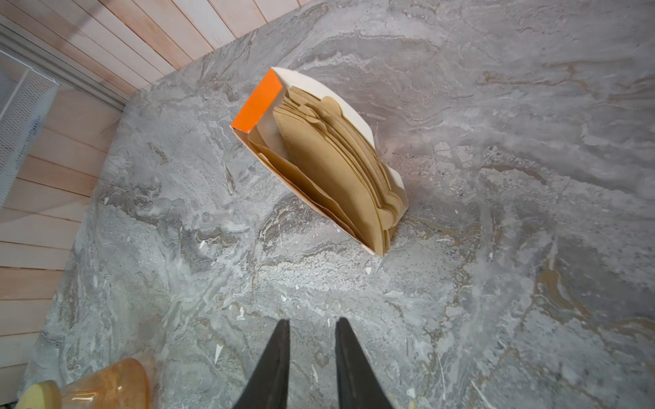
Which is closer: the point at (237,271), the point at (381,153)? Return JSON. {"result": "point at (381,153)"}
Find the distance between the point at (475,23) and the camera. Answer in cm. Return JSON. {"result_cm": 22.4}
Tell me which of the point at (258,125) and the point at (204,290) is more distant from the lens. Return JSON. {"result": "point at (204,290)"}
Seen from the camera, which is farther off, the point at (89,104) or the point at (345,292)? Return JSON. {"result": "point at (89,104)"}
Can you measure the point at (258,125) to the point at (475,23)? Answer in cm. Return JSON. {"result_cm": 23.5}
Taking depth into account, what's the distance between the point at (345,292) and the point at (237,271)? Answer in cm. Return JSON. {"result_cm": 14.0}
